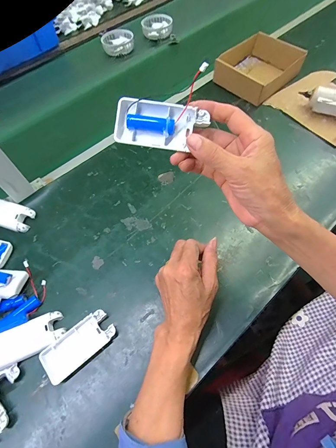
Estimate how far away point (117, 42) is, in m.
0.726
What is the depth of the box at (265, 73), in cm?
61.1
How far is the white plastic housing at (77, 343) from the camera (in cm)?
34.5
